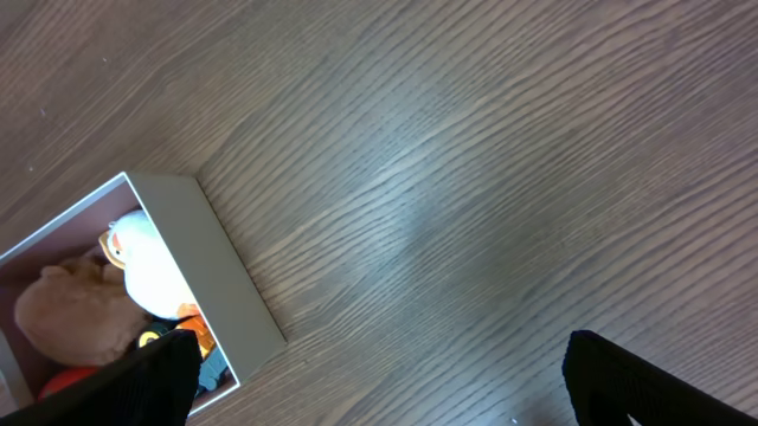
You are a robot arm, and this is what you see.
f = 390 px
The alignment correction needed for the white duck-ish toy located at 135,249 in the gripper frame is 0.206 m left and 0.093 m down.
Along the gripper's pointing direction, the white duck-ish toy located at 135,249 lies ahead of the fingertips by 0.210 m.
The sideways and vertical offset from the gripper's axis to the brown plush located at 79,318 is 0.253 m left and 0.147 m down.
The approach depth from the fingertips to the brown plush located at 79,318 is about 0.183 m.
